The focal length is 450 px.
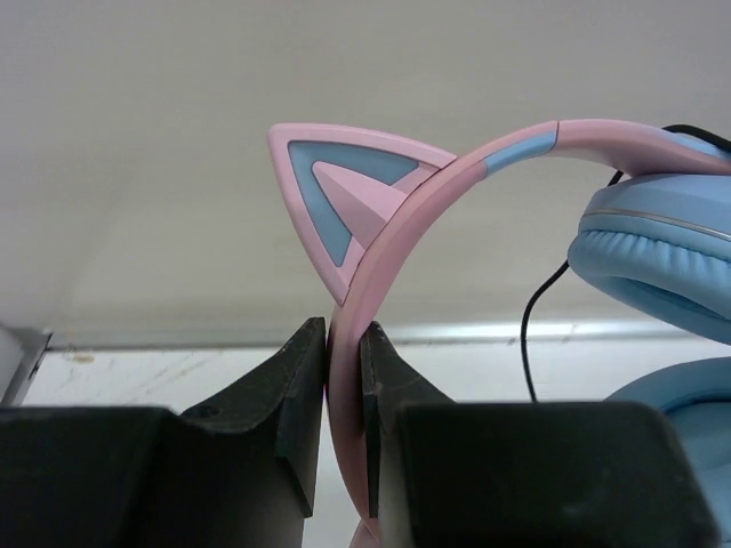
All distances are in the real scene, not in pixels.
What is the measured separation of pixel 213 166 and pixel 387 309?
0.275 metres

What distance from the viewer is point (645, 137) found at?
13.5cm

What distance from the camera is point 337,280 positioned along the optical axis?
0.427 ft

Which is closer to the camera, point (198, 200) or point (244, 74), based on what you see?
point (244, 74)

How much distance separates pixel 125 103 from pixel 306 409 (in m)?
0.338

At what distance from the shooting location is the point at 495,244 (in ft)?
1.503

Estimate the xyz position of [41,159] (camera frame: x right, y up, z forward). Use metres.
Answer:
(-0.281, 0.104, 0.379)

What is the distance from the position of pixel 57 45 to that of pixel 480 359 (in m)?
0.484

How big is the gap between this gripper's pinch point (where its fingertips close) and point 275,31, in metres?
0.234

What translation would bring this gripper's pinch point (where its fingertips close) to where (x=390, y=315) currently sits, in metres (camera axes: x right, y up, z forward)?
(0.033, -0.029, 0.420)

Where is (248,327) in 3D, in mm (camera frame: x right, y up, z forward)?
(-157, -61, 585)

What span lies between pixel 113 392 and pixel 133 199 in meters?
0.264

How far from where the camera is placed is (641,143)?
136 mm

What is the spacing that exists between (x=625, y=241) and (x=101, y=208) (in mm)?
446

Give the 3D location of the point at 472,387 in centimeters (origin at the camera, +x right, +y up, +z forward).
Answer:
(11.8, -12.2, 50.9)

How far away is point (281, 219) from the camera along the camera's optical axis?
43.3 centimetres

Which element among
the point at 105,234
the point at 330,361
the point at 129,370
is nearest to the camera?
the point at 330,361

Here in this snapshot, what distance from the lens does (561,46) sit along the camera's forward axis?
0.957 feet

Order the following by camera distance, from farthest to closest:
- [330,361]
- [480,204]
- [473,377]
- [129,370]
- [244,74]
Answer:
1. [129,370]
2. [473,377]
3. [480,204]
4. [244,74]
5. [330,361]

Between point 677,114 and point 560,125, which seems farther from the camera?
point 677,114

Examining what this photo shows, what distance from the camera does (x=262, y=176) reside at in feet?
1.276

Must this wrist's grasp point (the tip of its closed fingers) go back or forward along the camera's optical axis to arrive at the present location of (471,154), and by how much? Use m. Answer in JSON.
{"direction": "back", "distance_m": 0.021}

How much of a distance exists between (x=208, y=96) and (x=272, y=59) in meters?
0.060

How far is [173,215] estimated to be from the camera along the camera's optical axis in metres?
0.430

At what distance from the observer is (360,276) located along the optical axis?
0.424ft

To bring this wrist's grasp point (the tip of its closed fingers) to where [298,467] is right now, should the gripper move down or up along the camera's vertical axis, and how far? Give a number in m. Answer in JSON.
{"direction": "down", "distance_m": 0.018}

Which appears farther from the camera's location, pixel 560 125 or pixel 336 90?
pixel 336 90
